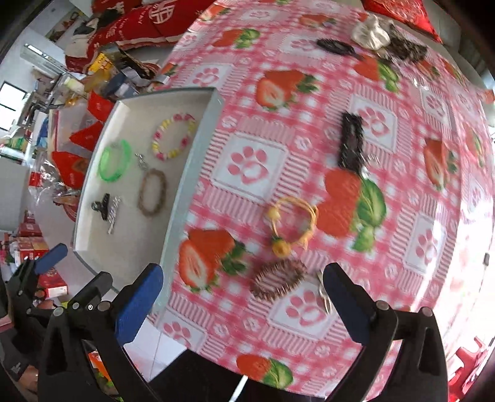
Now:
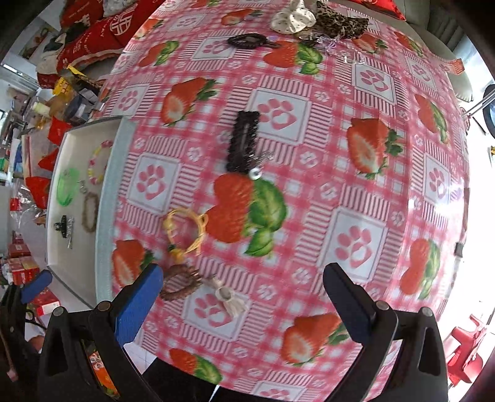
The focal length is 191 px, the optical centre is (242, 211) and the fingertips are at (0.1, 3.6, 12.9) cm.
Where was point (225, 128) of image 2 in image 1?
[331, 125]
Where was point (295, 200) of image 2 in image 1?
[392, 201]
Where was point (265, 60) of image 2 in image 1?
[355, 69]
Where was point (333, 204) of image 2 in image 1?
[416, 209]
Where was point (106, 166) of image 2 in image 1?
[190, 140]
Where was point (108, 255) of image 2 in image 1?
[177, 245]
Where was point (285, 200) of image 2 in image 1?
[385, 201]
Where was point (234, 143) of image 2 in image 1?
[344, 141]
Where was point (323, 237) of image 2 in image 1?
[408, 236]
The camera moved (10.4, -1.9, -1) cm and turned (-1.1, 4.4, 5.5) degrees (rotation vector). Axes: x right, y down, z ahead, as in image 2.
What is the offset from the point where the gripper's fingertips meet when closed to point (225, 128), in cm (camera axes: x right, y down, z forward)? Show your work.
In image 1: (331, 125)
Lens distortion: too large to triangulate
Depth ≈ 21.3 cm
Right of the camera ≈ -2.0 cm
Down from the camera ≈ -9.9 cm
Offset = (right, down, depth) - fingertips = (-2.0, -9.9, 21.3) - (0.1, 3.6, 12.9) = (-2.1, -13.5, 8.4) cm
Between the fingers? no
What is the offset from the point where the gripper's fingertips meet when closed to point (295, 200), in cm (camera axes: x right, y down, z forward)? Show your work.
In image 1: (392, 201)
Lens distortion: too large to triangulate
Depth ≈ 19.4 cm
Right of the camera ≈ 5.6 cm
Down from the camera ≈ -1.1 cm
Offset = (right, down, depth) - fingertips = (5.6, -1.1, 19.4) - (0.1, 3.6, 12.9) = (5.5, -4.7, 6.5) cm
Between the fingers? no
